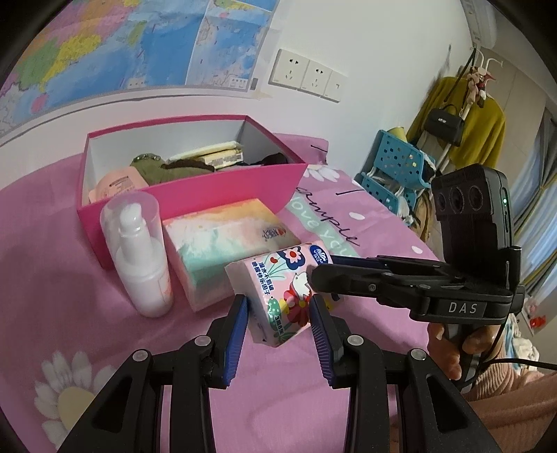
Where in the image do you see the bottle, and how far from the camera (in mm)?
(143, 257), 128 mm

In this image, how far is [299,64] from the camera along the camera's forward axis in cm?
35.1

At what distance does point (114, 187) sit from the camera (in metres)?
0.18

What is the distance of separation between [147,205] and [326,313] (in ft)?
0.42

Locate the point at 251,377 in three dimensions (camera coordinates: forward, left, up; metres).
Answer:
(0.167, 0.025, -0.121)

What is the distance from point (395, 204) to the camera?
78.4 centimetres

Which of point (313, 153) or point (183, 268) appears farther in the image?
point (313, 153)

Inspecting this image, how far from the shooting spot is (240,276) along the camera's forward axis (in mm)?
120

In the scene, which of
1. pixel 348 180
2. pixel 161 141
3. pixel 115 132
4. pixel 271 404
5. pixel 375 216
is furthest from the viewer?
pixel 348 180

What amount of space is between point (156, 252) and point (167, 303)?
6.5 centimetres

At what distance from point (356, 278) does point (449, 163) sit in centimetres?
113.9

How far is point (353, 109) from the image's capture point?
0.56 metres

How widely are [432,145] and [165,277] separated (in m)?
1.27

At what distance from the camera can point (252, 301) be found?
115mm

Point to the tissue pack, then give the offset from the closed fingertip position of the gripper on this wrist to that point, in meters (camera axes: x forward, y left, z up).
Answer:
(284, 296), offset (-0.011, -0.003, 0.005)

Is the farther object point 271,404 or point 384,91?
point 384,91

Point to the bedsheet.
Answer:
(87, 314)

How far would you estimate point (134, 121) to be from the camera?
0.26 metres

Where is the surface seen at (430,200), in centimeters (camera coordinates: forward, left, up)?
(104.8, -91.9, 27.0)

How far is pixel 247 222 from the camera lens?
22.2 cm
